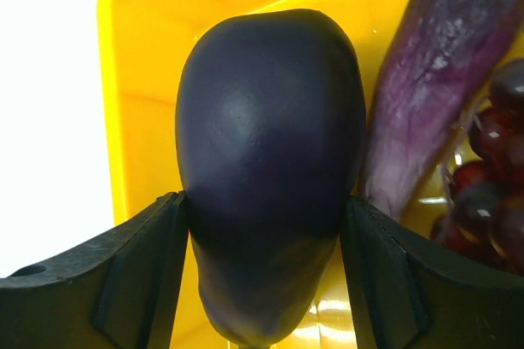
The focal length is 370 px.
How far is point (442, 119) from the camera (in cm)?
13.6
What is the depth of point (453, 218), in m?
0.123
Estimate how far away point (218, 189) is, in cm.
11.9
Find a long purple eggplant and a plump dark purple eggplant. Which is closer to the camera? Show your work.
Long purple eggplant: pixel (442, 63), depth ≈ 13.1 cm
Plump dark purple eggplant: pixel (271, 123), depth ≈ 11.0 cm
Compare the depths: 11.0 < 13.1
Closer: plump dark purple eggplant
